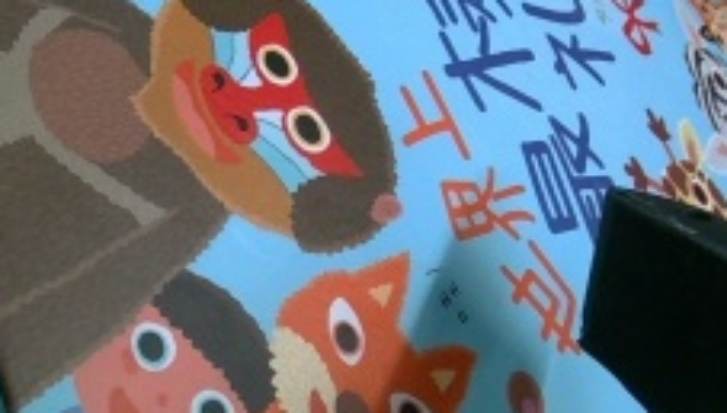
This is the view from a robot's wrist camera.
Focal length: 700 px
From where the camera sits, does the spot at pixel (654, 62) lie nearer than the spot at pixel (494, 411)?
No.
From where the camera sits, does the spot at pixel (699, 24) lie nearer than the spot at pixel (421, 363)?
No.
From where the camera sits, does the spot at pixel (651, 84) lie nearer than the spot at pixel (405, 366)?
No.
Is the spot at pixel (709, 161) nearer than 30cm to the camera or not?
Yes.
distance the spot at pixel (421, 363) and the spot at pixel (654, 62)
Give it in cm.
My estimate is 14.2cm.
